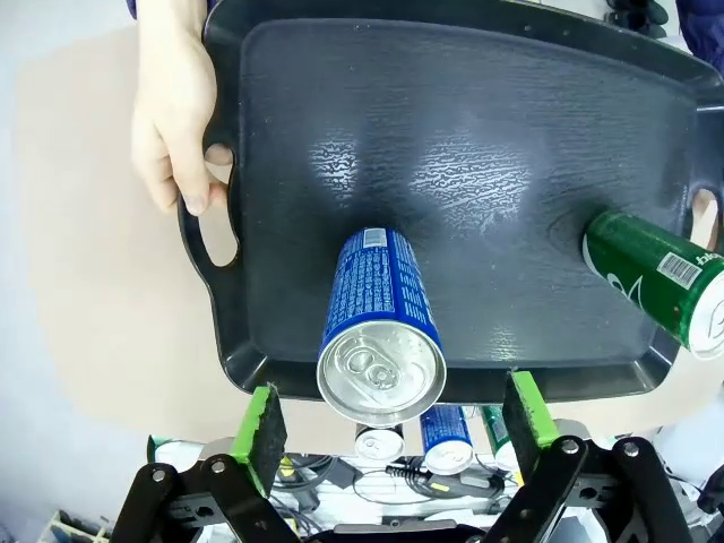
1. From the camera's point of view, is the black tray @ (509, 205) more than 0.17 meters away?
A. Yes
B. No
A. Yes
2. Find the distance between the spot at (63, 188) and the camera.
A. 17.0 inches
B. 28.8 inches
A. 17.0 inches
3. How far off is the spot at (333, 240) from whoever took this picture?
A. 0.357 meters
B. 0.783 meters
A. 0.357 meters
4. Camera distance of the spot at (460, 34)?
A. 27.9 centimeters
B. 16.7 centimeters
A. 27.9 centimeters
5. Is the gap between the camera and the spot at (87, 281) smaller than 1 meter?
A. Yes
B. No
A. Yes
